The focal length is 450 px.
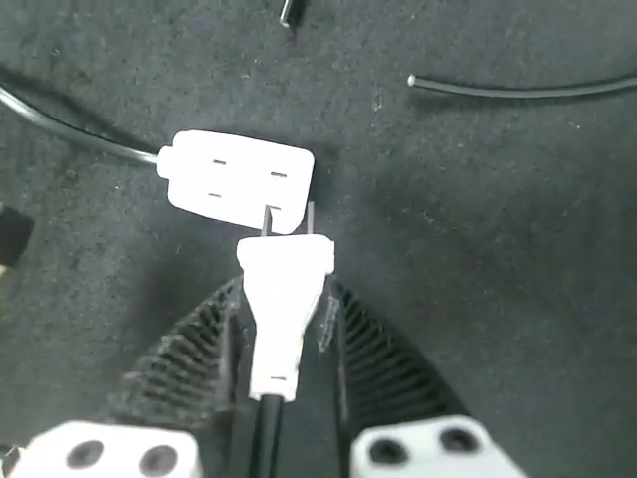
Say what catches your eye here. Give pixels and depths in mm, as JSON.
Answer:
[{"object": "white outlet socket block", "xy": [240, 178], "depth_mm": 162}, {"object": "white two-prong plug", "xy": [286, 274], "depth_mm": 117}]

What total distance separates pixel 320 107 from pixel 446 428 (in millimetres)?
123

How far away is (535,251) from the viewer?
179mm

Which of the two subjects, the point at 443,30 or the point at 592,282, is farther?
the point at 592,282

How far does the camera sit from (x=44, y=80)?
173 millimetres

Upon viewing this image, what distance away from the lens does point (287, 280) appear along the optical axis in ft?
0.385

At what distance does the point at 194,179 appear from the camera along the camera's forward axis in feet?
0.539

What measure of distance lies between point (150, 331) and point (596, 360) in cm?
19.2

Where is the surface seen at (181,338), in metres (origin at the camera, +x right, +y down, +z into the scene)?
(-0.030, 0.024, 0.103)

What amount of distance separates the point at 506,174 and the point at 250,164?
0.313ft

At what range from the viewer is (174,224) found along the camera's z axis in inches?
7.33

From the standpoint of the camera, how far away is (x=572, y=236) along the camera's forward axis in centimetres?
17.6

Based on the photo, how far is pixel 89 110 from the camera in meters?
0.175

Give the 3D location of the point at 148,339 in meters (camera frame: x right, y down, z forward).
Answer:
(-0.073, 0.048, 0.203)

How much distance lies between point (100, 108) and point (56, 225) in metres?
0.054

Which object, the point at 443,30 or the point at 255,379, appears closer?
the point at 255,379

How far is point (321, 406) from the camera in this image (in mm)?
207
